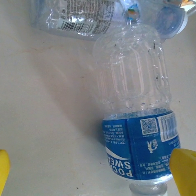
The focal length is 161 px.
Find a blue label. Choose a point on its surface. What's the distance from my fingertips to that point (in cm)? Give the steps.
Where the fingertips would meet: pixel (89, 157), depth ≈ 9.4 cm
Blue label: pixel (139, 134), depth ≈ 11.8 cm
Ahead = object depth − fingertip depth = 11.8 − 9.4 = 2.4 cm
Right of the fingertips ≈ 3.7 cm
Down from the fingertips ≈ -0.7 cm
Straight-line distance = √(ahead² + right² + down²) = √(2.4² + 3.7² + (-0.7)²) = 4.5 cm
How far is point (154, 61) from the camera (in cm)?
13.4
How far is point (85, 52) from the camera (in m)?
0.167
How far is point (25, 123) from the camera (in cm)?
13.1
